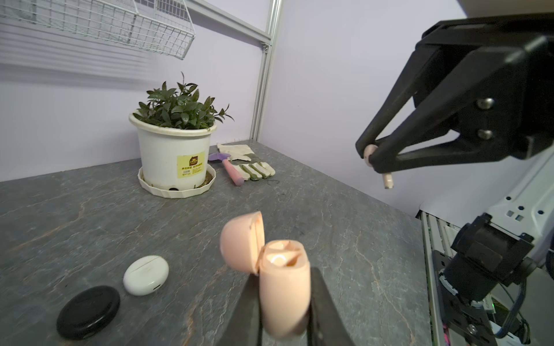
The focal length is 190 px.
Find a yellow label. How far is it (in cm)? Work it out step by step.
Position in the image: (189, 162)
Endpoints: (177, 167), (204, 163)
Span in pixels = √((204 - 177)² + (167 - 163)²) = 27 px
Real span ≈ 5.6 cm
Distance = focal length · real span / span in pixels = 190 · 5.6 / 27 = 39.4 cm
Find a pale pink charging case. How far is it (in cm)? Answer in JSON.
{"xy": [278, 261], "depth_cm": 7.6}
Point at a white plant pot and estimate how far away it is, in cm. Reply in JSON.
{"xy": [174, 149], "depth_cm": 38.4}
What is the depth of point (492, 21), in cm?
10.1
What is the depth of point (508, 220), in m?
0.289
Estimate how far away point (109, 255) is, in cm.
28.1
